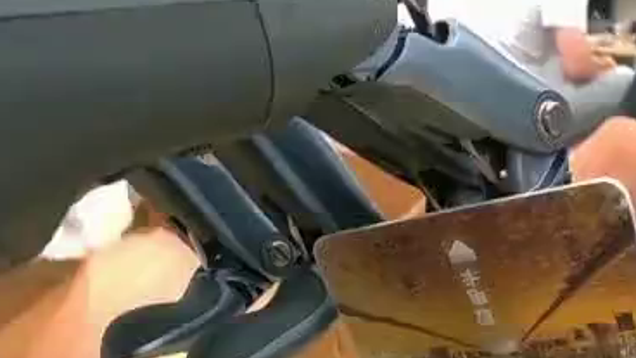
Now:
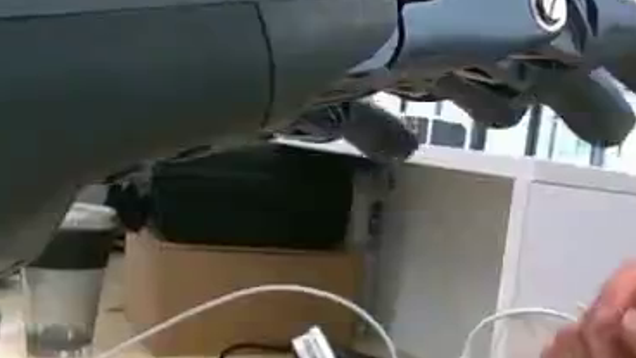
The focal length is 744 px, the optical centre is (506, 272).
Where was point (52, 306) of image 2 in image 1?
out of view
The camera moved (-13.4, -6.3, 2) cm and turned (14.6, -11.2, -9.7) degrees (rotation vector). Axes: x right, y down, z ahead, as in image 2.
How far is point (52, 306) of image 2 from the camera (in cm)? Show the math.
In image 1: out of view, so can't triangulate
Depth ≈ 72.6 cm
